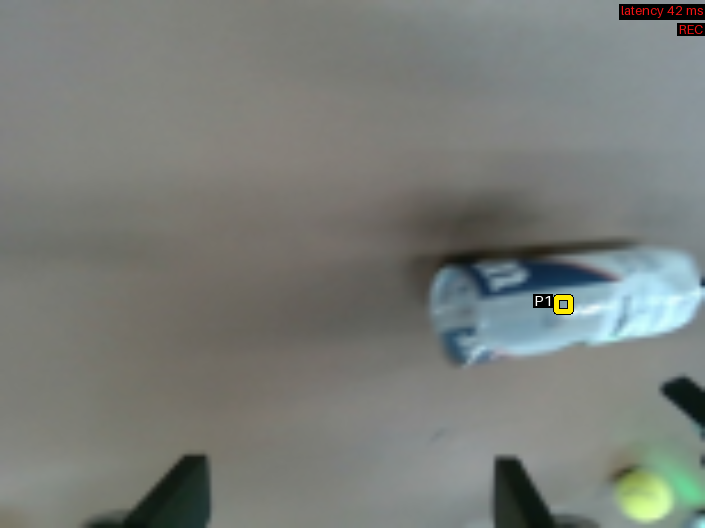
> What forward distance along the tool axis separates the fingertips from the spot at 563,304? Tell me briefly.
Close to 18.4cm.
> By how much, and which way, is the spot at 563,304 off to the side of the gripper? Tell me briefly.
About 14.1cm to the right, I think.
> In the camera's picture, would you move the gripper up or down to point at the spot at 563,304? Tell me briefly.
Up, in the image.
